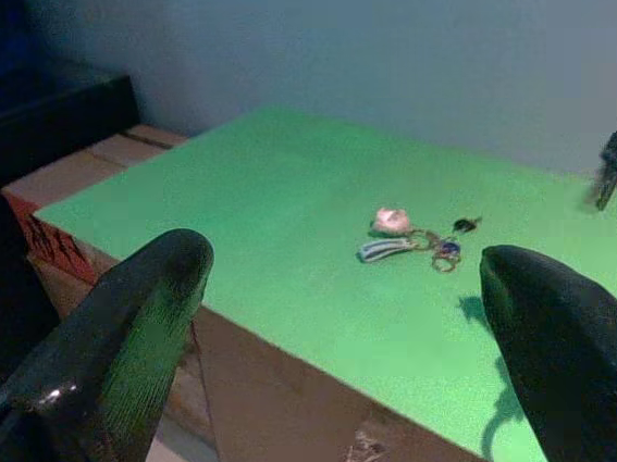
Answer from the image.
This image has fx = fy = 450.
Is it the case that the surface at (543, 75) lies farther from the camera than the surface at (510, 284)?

yes

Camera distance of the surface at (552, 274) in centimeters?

Approximately 8.1 cm.

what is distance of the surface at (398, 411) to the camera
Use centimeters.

Looks like 31.8 cm.

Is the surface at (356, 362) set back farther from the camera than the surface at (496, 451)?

yes

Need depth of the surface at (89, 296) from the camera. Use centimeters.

7.2 cm from the camera.

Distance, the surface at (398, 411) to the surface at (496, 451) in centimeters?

Approximately 6.7 cm.

